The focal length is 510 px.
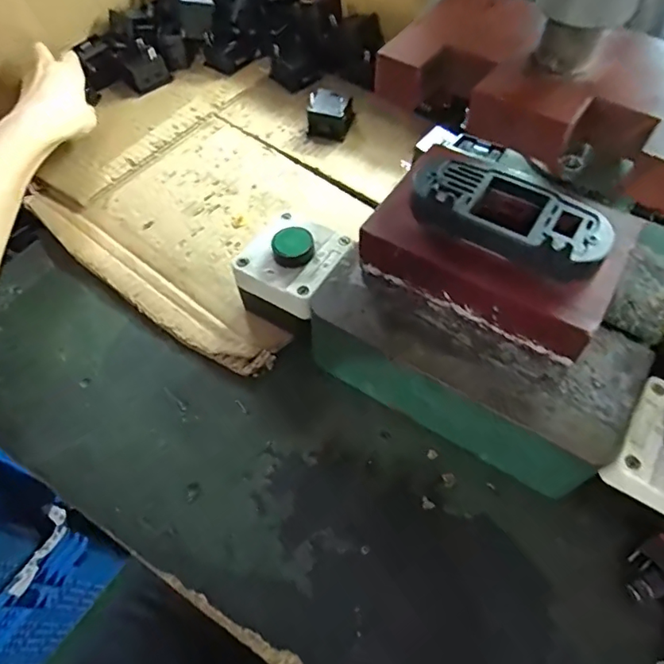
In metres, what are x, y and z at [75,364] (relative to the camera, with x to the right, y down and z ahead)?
(-0.189, 0.024, 0.379)

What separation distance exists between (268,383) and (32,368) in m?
0.172

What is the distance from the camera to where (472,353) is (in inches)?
12.01

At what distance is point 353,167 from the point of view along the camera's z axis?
0.474 metres

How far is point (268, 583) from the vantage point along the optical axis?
297 mm

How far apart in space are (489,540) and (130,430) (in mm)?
244

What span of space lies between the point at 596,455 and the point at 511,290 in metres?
0.098

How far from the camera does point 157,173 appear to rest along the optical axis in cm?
47.1

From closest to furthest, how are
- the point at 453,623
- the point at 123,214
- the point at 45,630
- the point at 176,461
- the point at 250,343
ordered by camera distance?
1. the point at 453,623
2. the point at 176,461
3. the point at 250,343
4. the point at 123,214
5. the point at 45,630

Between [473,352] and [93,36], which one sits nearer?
[473,352]

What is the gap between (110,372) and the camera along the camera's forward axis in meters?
0.375

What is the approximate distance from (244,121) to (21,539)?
0.642m

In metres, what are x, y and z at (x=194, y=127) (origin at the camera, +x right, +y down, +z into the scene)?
(-0.134, -0.200, 0.503)

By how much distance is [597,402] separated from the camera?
0.286 m

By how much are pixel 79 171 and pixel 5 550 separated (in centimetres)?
54.5

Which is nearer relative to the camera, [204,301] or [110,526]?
[110,526]

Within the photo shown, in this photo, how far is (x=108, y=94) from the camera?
0.558m

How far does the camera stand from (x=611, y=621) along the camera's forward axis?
0.927 feet

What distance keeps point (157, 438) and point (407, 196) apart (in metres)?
0.229

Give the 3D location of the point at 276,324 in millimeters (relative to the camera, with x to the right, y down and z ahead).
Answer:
(-43, -6, 392)

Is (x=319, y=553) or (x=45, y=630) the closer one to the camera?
(x=319, y=553)

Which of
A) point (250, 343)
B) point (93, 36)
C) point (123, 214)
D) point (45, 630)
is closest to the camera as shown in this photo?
point (250, 343)

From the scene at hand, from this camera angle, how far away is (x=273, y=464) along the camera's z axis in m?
0.338
